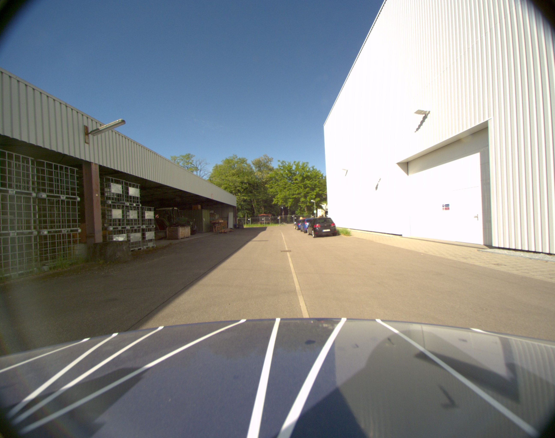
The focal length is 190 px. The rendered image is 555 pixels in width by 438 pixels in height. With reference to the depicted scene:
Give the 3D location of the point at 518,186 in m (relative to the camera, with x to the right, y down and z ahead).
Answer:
(7.04, -1.02, 5.72)

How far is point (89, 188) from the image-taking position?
25.0 feet

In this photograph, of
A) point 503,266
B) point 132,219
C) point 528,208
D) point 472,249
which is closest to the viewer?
point 503,266

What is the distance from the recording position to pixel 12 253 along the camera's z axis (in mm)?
6337

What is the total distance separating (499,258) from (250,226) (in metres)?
39.0

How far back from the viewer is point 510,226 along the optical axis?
5.96 m

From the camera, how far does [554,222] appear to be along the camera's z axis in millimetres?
4986

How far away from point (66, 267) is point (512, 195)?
1434cm

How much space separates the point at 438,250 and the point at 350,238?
5.54 metres

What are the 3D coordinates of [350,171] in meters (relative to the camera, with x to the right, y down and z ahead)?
(6.92, -4.80, 18.77)

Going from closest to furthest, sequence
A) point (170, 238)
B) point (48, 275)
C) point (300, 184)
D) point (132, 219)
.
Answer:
point (48, 275), point (132, 219), point (170, 238), point (300, 184)

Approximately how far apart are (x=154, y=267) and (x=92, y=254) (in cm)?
240

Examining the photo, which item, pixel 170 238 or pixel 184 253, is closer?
pixel 184 253

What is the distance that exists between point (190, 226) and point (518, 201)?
69.3 feet

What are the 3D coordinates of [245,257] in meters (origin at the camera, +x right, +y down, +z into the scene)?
(-1.46, 1.60, 8.57)

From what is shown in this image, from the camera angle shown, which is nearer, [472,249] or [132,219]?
[472,249]

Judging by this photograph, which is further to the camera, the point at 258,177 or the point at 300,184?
the point at 258,177

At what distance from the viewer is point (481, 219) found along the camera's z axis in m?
7.43

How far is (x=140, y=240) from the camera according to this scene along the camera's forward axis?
33.5 ft

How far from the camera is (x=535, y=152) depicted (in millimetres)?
5300

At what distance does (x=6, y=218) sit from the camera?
227 inches

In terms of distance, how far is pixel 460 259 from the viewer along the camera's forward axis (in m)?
6.11

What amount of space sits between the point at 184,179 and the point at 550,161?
1758 cm
